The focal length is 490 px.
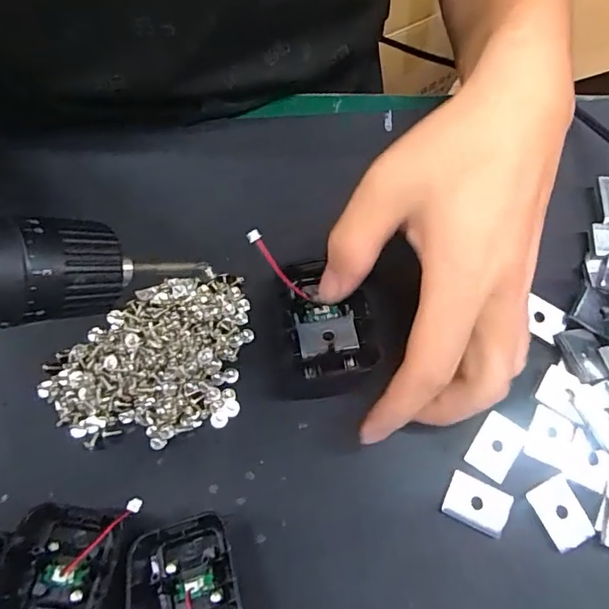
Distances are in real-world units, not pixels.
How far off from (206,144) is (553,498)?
275 millimetres

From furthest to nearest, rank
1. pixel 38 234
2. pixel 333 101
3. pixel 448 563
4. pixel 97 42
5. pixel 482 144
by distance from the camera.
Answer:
pixel 333 101, pixel 97 42, pixel 448 563, pixel 482 144, pixel 38 234

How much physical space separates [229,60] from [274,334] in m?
0.152

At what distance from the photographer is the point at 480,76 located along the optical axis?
7.50 inches

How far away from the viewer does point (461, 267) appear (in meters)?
0.175

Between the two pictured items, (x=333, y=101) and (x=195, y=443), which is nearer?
(x=195, y=443)

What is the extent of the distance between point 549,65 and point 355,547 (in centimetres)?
22.5

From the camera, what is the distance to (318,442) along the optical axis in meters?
0.244

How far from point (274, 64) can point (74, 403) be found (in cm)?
21.6

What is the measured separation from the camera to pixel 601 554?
0.698ft

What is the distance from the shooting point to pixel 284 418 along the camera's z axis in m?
0.249

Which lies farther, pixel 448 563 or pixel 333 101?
pixel 333 101

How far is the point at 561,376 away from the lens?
23.3 cm

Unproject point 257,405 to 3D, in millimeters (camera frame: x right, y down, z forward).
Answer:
(-23, 50, 252)

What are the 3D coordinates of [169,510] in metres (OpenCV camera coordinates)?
(-0.062, 0.095, 0.239)

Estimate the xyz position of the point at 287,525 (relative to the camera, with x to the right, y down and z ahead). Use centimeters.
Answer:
(-0.7, 10.2, 23.3)

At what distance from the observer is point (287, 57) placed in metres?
0.288

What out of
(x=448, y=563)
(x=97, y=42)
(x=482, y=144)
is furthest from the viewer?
(x=97, y=42)

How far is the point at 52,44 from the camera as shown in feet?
0.781

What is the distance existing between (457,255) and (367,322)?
82 millimetres

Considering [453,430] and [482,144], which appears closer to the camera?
[482,144]

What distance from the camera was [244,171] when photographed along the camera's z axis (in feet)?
1.044

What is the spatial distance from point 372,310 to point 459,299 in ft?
0.245
